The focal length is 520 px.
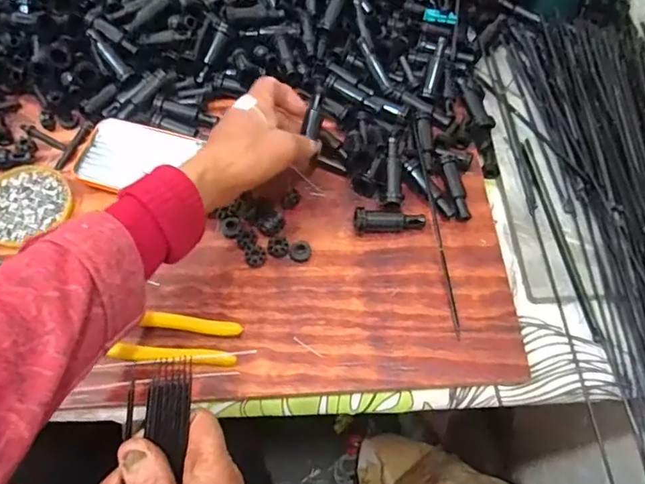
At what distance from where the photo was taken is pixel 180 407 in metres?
0.320

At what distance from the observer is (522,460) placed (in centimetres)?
101.5

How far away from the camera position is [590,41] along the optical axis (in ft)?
1.874

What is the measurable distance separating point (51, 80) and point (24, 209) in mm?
168

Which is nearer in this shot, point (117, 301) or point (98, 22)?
point (117, 301)

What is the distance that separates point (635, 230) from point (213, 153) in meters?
0.387

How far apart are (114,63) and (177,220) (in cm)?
27.9

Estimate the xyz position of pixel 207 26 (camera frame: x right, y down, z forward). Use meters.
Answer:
(-0.126, -0.237, 0.572)

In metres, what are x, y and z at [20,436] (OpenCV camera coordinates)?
(-0.160, 0.103, 0.276)

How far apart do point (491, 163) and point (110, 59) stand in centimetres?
41.5

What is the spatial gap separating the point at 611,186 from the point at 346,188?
25.8cm

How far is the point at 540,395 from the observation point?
449mm

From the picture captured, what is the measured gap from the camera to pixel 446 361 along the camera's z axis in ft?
1.432

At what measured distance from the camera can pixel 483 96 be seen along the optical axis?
578 millimetres

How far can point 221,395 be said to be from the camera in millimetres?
422

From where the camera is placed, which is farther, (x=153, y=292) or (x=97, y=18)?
(x=97, y=18)

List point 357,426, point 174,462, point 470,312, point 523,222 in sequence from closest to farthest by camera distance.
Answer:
point 174,462
point 470,312
point 523,222
point 357,426

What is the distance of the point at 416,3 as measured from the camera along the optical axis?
0.599 m

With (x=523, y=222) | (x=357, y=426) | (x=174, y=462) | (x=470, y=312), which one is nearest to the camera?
(x=174, y=462)

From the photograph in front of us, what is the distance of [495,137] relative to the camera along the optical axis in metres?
0.562

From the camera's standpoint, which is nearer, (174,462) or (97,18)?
(174,462)

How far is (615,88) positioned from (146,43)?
0.497 metres

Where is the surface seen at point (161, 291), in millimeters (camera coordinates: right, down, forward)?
(-144, 45, 465)
